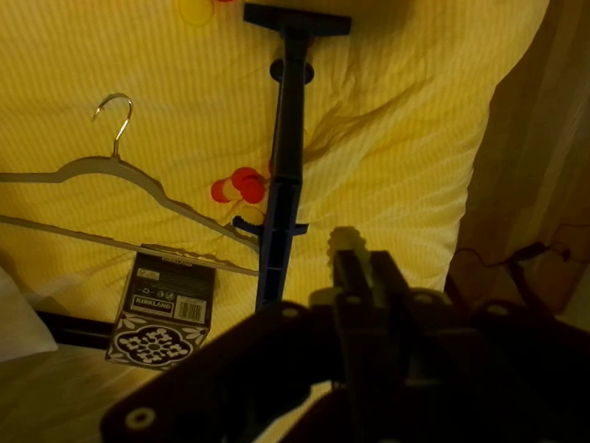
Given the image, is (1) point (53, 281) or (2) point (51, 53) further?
(1) point (53, 281)

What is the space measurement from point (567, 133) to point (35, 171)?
1.570 metres

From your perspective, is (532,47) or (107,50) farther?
(532,47)

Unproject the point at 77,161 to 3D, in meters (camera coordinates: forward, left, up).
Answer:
(0.505, 0.246, 0.068)

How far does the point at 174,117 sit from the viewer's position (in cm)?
47.9

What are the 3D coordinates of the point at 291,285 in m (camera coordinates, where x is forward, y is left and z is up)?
(0.669, 0.005, -0.095)

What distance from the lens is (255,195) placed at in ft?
1.786

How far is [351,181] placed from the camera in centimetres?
52.7

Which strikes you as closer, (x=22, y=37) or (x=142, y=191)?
(x=22, y=37)

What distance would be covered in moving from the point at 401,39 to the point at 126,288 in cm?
43.0

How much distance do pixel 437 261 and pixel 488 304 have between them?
579 mm

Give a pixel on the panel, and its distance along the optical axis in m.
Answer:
(289, 142), 0.266 m

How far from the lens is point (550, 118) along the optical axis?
145.6 centimetres

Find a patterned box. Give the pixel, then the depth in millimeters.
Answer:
[162, 308], 565 millimeters

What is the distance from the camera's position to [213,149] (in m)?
0.511

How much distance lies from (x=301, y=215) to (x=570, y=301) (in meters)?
2.153

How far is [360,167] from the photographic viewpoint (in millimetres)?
517

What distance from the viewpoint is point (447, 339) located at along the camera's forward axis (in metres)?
0.102

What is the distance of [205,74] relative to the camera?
1.470 ft

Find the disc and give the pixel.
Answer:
(252, 191)

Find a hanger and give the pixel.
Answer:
(97, 165)
